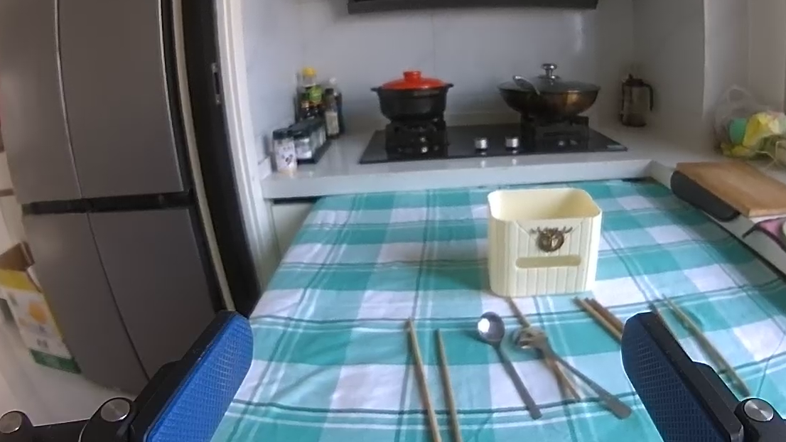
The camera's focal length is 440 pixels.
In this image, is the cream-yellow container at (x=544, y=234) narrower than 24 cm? Yes.
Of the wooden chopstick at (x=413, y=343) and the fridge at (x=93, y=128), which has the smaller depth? wooden chopstick
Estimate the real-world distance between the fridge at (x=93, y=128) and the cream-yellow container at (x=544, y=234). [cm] 117.6
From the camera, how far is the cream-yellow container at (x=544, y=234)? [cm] 59.4
